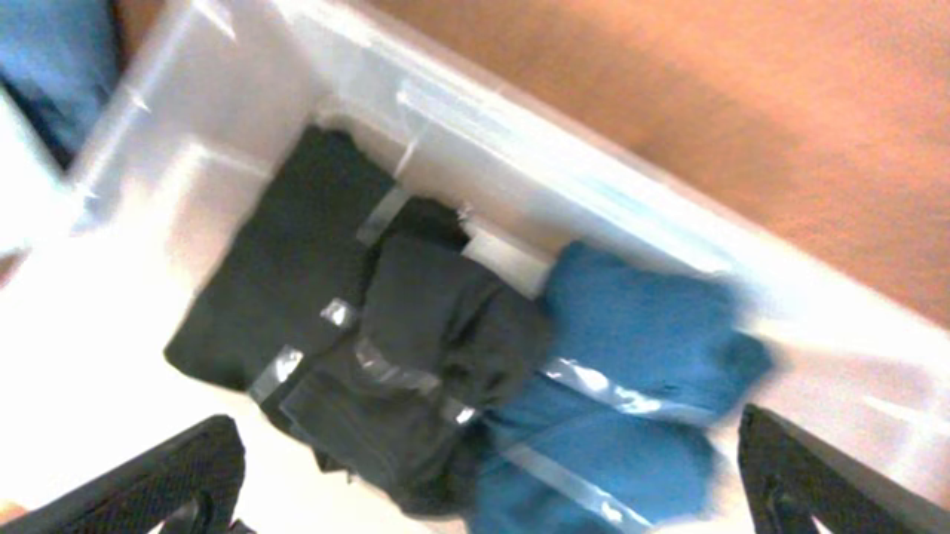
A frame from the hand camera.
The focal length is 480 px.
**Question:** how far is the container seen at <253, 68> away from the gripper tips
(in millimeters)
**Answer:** Estimated at 274 millimeters.

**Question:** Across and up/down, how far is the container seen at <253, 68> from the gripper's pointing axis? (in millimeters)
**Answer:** Go 131 millimeters left and 59 millimeters up.

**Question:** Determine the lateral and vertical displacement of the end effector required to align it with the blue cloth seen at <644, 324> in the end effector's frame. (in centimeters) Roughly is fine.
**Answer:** It's 9 centimeters right and 6 centimeters down.

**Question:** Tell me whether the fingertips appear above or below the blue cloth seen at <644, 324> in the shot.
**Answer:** In the shot, the fingertips are below the blue cloth seen at <644, 324>.

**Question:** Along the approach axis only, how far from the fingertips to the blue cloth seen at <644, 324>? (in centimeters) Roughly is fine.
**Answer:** 15 centimeters forward.

